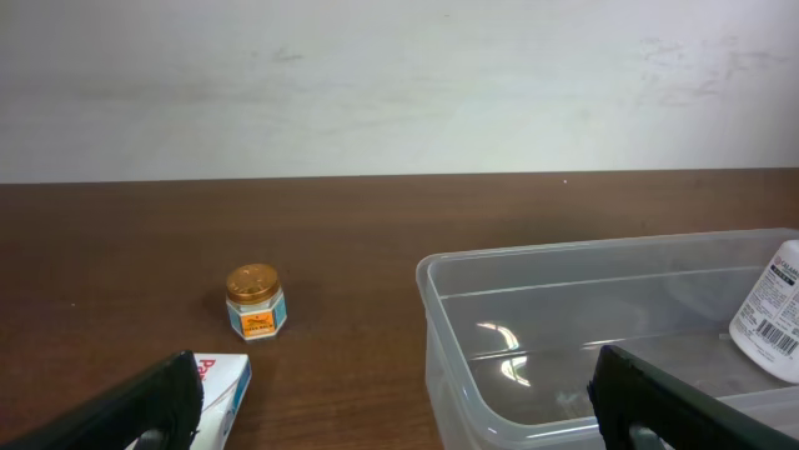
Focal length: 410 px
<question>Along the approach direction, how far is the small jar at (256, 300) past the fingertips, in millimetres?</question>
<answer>around 178 mm</answer>
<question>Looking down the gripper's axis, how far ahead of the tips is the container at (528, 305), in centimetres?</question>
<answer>around 17.0 cm</answer>
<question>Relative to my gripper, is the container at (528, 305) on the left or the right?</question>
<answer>right</answer>
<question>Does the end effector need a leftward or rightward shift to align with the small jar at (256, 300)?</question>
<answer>left</answer>
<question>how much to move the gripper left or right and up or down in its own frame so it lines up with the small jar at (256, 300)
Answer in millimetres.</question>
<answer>left by 109 mm / down by 112 mm</answer>
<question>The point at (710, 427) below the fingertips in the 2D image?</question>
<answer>yes</answer>
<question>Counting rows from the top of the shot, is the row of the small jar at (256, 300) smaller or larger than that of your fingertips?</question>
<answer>smaller</answer>
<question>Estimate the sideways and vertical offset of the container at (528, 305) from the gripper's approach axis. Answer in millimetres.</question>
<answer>right by 93 mm / down by 110 mm</answer>
